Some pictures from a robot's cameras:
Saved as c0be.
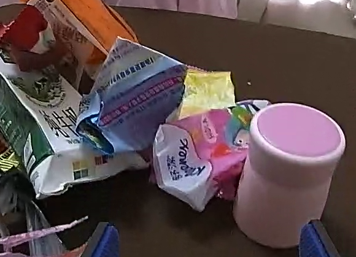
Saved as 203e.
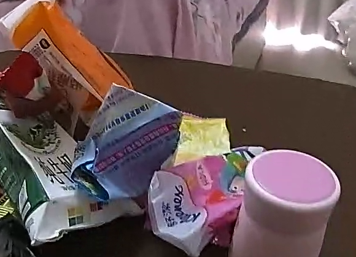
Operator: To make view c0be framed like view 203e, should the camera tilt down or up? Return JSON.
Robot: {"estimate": "up"}
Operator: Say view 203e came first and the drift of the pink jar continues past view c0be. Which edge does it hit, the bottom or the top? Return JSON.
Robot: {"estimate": "the top"}
